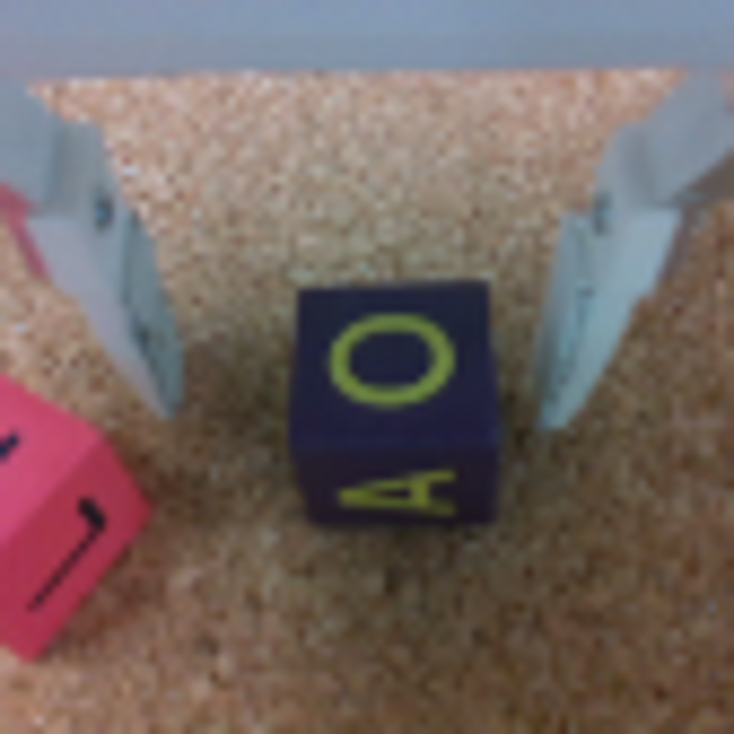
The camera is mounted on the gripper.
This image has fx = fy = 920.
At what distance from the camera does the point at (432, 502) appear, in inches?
6.5 inches
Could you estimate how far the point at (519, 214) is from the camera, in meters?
0.218 meters
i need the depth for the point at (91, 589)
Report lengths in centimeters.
17.2 centimeters
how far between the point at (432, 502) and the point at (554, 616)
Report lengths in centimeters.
3.0 centimeters
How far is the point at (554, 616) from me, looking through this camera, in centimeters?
16.5 centimeters
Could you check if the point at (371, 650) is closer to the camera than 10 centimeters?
no
